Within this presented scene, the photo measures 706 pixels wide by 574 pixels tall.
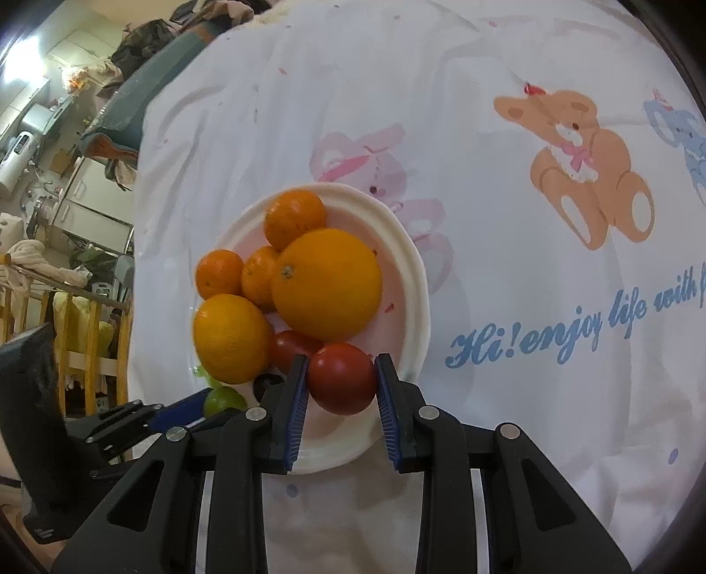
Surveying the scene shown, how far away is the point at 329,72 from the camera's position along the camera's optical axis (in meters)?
0.234

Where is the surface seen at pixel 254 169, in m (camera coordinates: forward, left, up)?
(0.236, 0.086, 0.122)

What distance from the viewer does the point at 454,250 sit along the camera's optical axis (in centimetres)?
14.1

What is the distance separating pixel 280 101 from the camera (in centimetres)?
23.1

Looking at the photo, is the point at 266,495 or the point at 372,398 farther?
the point at 266,495

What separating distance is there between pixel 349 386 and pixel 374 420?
0.134ft

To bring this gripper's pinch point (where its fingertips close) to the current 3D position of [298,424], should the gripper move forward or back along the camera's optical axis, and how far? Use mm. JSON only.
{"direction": "back", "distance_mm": 43}

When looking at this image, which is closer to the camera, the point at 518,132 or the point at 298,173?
the point at 518,132

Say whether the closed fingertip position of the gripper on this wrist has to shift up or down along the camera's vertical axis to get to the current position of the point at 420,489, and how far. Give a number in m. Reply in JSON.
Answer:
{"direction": "down", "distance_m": 0.068}

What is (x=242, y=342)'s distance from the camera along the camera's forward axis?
0.155 metres

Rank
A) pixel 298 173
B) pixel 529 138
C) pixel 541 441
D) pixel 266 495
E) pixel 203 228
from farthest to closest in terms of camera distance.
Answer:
1. pixel 203 228
2. pixel 298 173
3. pixel 266 495
4. pixel 529 138
5. pixel 541 441

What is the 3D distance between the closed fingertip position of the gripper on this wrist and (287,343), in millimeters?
44

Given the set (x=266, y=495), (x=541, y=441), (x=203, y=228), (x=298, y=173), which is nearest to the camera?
(x=541, y=441)

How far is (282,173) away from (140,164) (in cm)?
29.0

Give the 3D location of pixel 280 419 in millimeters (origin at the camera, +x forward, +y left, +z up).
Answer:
(79, 20, -40)

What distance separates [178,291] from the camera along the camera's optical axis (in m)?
0.244

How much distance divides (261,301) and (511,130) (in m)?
0.207

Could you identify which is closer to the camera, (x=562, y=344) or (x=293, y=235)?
(x=562, y=344)

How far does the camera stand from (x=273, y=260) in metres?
0.177

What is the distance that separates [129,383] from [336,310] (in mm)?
302

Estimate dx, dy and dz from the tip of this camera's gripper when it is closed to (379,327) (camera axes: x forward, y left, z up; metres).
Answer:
(0.030, -0.021, 0.017)

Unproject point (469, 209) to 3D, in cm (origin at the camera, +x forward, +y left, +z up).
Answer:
(13.9, -7.3, 4.8)

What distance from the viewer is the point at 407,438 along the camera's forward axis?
0.232 ft

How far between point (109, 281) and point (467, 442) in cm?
247.4

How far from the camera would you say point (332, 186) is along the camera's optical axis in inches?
6.78

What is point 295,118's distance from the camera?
0.231m

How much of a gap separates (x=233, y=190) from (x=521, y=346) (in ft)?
0.898
